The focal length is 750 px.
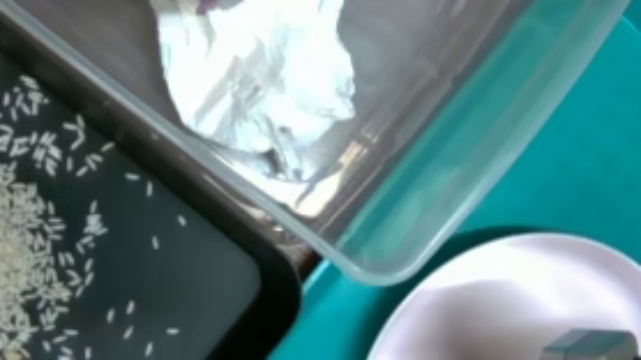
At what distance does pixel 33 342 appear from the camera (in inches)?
13.23

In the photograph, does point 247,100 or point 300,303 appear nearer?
point 247,100

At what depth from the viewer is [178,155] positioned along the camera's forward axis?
350mm

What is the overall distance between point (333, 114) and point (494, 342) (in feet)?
0.504

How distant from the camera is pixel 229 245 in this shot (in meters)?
0.360

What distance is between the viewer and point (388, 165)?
1.214 ft

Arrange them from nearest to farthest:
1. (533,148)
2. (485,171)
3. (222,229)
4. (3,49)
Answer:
(485,171) → (3,49) → (222,229) → (533,148)

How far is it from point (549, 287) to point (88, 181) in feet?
0.791

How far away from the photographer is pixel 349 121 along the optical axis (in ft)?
1.198

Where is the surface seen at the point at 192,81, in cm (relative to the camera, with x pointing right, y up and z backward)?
(-5.6, 4.2, -32.6)

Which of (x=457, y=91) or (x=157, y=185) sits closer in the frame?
(x=157, y=185)

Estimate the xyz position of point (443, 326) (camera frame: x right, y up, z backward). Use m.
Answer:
(0.062, -0.076, -0.390)

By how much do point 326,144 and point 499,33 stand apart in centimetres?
9.9

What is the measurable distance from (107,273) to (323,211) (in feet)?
0.354

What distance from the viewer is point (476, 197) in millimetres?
277

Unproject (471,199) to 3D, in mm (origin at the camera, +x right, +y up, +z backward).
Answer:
(53, -8, -277)

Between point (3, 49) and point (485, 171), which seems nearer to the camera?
point (485, 171)

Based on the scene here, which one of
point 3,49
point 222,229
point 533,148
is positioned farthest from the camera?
point 533,148

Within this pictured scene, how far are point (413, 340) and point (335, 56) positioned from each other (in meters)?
0.148

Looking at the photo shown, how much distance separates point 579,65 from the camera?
28.6 cm

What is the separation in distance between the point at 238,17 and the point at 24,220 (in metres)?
0.134

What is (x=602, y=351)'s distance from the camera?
0.281 meters

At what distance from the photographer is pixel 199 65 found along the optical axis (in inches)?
12.75
